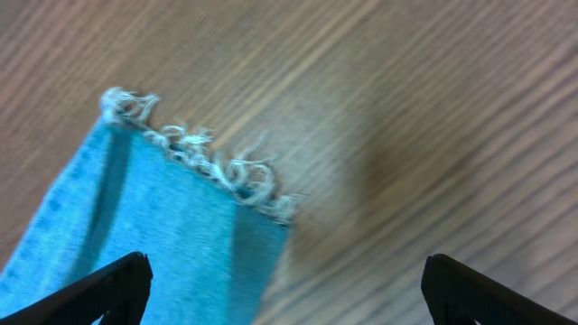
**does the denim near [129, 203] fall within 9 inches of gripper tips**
Yes.

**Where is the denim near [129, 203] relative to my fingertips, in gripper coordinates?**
Left: 3.9 inches, down: 1.2 inches, forward: 3.3 inches.

